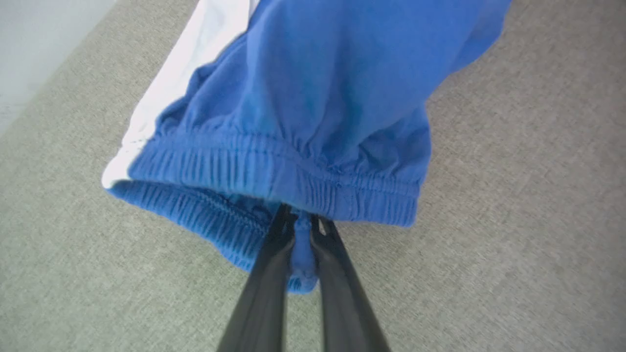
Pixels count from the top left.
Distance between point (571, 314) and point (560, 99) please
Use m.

~0.124 meters

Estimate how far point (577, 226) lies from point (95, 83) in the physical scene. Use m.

~0.332 meters

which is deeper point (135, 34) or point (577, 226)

Point (135, 34)

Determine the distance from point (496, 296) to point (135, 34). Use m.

~0.295 meters

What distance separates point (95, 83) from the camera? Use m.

~0.174 meters

